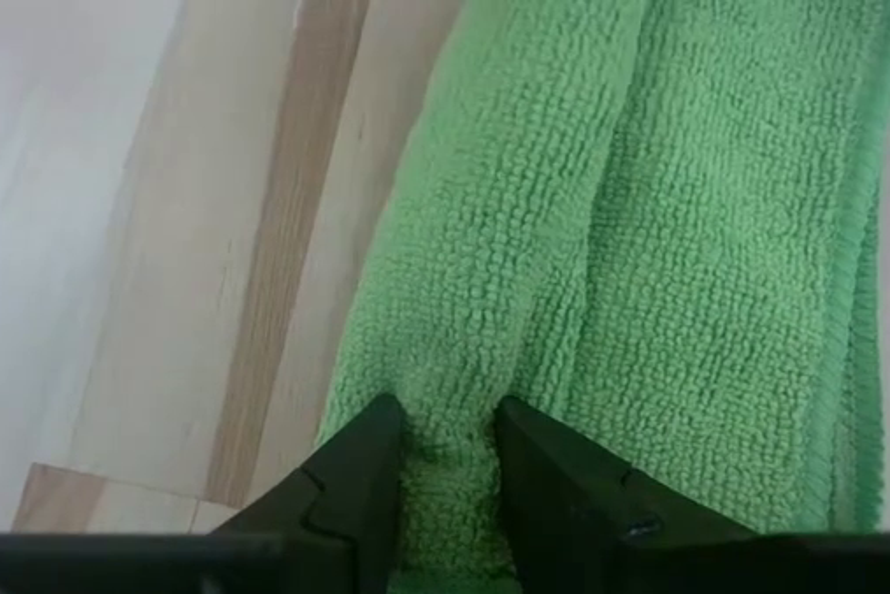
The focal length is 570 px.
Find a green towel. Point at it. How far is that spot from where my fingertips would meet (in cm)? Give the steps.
Where the fingertips would meet: pixel (444, 415), depth ≈ 10.9 cm
Green towel: pixel (445, 378), depth ≈ 11.2 cm
Forward = object depth − fingertip depth = 11.2 − 10.9 = 0.3 cm
Right of the fingertips ≈ 0.0 cm
Down from the fingertips ≈ -0.7 cm
Distance = √(forward² + right² + down²) = √(0.3² + 0.0² + (-0.7)²) = 0.8 cm
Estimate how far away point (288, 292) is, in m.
0.130
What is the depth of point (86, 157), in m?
0.135
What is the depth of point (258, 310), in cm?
12.9
